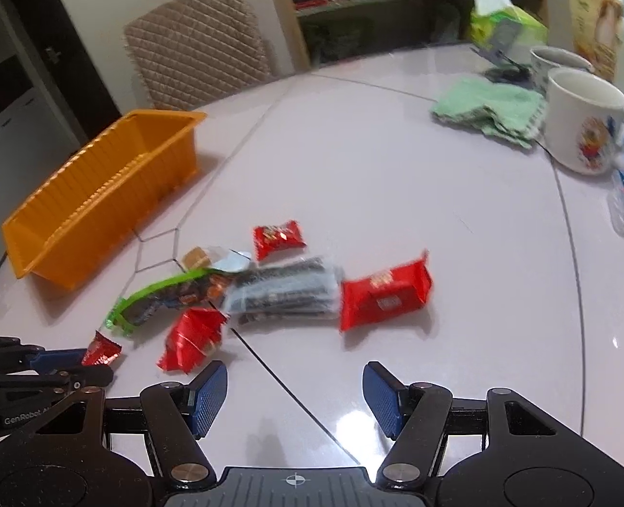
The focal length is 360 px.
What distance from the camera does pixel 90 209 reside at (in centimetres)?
30.6

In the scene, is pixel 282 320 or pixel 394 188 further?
pixel 394 188

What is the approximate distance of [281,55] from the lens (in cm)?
127.7

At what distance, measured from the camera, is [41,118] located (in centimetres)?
219.6

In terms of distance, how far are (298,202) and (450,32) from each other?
112.0 cm

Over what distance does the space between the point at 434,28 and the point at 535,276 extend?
127.8 cm

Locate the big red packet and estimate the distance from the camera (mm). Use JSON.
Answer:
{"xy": [385, 294], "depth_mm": 213}

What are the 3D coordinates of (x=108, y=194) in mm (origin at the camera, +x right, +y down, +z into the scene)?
(-201, -62, 317)

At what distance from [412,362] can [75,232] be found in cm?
33.0

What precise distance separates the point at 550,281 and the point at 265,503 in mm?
253

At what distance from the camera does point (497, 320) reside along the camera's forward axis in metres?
0.214

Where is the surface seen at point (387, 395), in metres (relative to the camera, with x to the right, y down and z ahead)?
(0.023, 0.043, 0.102)

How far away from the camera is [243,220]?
338 mm

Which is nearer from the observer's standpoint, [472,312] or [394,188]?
[472,312]

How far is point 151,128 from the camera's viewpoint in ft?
1.522

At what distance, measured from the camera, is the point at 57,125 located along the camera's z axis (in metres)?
2.404

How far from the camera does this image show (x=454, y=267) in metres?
0.250

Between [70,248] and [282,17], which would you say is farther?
[282,17]
